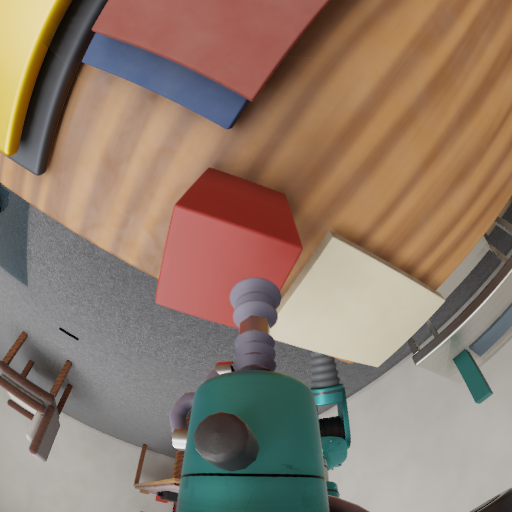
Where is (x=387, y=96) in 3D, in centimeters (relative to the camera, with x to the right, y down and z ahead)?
(12.6, -15.2, 19.0)

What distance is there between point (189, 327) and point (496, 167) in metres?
1.485

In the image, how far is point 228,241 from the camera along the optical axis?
14.8 cm

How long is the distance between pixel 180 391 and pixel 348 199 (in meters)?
2.080

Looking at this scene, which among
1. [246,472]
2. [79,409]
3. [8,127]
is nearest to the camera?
[246,472]

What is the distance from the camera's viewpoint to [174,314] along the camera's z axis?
1363mm

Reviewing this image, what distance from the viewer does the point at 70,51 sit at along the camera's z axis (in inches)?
5.63

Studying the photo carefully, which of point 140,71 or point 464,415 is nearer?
point 140,71

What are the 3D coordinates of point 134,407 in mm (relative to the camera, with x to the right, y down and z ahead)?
(-1234, 1539, 2088)

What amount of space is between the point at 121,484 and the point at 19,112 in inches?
173.81

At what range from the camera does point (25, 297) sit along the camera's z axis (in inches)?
53.74

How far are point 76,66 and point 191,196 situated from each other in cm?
20.5

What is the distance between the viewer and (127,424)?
94.96 inches

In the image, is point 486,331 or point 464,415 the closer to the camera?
point 486,331

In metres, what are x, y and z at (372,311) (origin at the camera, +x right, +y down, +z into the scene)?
(0.150, 0.071, 0.301)

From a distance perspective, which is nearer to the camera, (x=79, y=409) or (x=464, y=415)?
(x=464, y=415)

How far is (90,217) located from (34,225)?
135.1 centimetres

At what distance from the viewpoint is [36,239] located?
111.8 cm

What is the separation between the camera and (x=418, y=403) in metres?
1.289

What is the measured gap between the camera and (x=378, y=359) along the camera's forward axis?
0.357 m

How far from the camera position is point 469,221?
252 millimetres

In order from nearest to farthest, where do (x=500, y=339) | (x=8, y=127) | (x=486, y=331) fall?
(x=8, y=127)
(x=486, y=331)
(x=500, y=339)

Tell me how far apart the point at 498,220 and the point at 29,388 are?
2.924 metres
